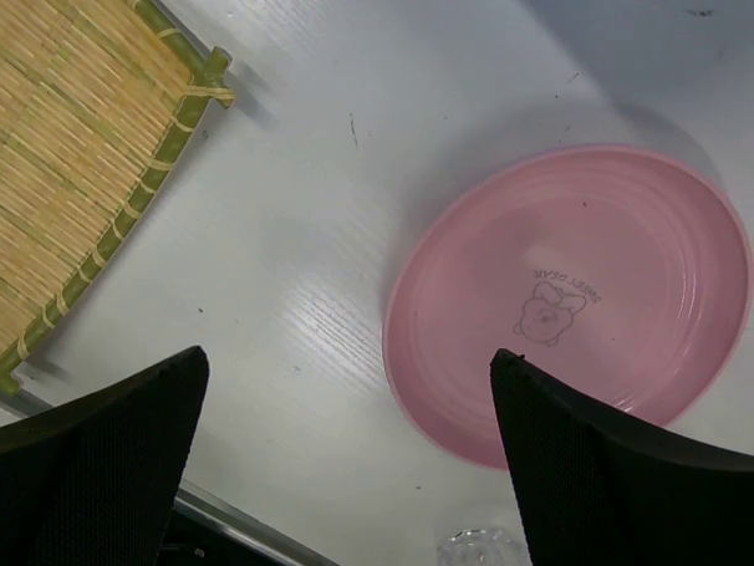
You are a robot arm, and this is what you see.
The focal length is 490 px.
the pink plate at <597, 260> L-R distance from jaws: right: 13.3cm
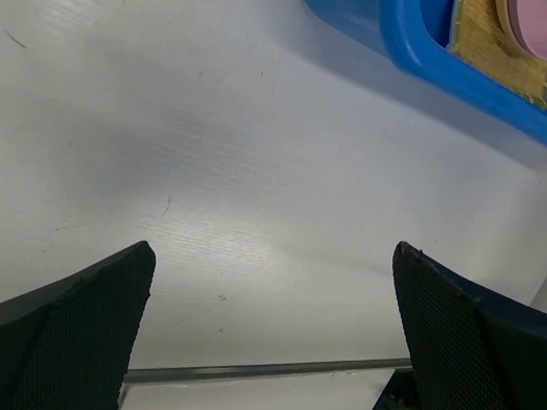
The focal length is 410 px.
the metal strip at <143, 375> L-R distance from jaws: left: 12.9cm
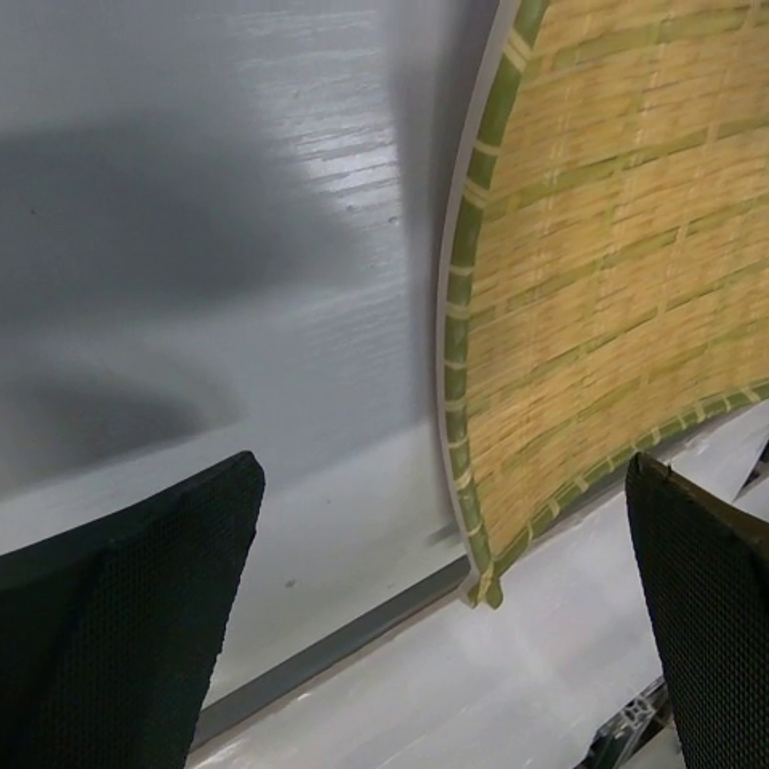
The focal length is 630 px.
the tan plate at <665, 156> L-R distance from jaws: right: 6.7cm
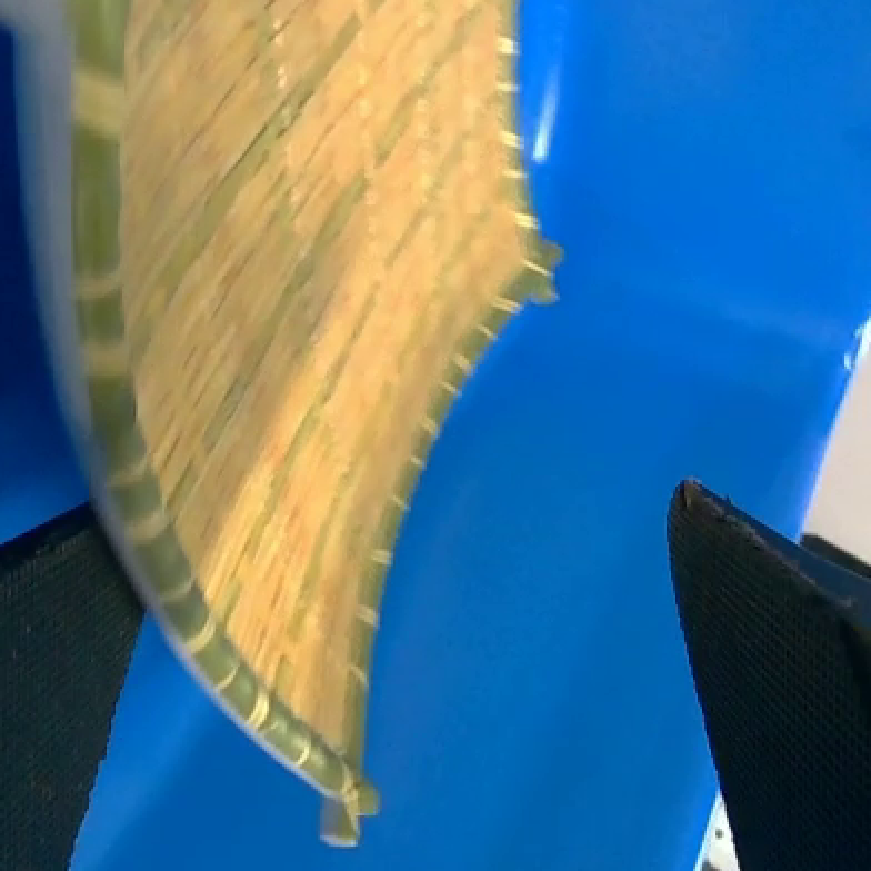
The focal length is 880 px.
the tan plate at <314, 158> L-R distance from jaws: left: 2.1cm
